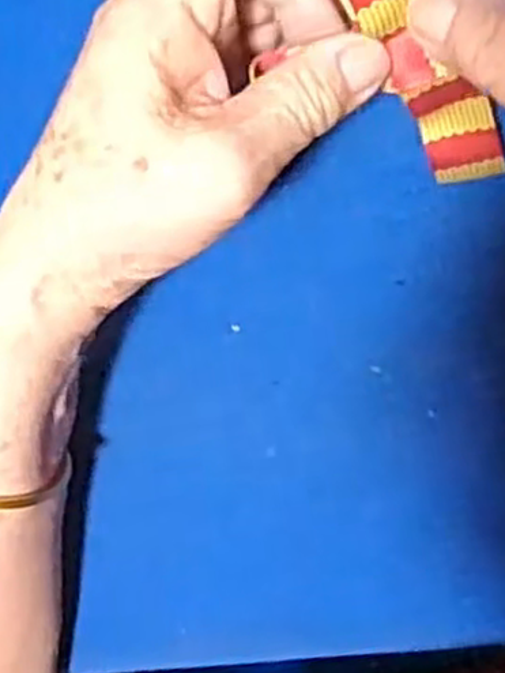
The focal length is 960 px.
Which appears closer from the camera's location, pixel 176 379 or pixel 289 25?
pixel 289 25

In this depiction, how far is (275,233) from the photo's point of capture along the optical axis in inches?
13.97

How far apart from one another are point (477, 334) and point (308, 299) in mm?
62

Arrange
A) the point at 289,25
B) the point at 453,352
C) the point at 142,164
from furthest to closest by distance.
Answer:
the point at 453,352
the point at 289,25
the point at 142,164

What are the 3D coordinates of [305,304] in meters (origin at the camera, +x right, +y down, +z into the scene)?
(0.020, -0.012, 0.355)

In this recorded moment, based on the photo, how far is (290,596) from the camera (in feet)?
1.166

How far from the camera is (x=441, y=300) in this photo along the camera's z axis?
0.347 metres

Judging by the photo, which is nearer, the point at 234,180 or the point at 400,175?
the point at 234,180

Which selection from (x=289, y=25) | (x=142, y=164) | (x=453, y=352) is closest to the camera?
(x=142, y=164)

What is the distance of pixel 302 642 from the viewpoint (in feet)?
1.171

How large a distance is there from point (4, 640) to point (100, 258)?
0.458ft

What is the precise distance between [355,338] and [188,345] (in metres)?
0.062

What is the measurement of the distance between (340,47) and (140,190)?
75 millimetres

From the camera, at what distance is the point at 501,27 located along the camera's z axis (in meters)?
0.255

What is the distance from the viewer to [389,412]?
1.149 feet

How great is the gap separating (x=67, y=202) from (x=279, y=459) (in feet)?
0.442

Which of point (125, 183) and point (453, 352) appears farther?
point (453, 352)

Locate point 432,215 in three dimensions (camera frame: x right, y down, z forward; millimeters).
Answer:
(65, -44, 345)

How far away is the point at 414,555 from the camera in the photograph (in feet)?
1.144

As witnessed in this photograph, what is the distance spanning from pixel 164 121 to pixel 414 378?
14.2 cm

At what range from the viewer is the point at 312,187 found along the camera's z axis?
13.89 inches

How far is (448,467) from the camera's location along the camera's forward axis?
0.346 meters

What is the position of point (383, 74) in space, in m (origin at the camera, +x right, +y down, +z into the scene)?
(0.040, -0.080, 0.289)
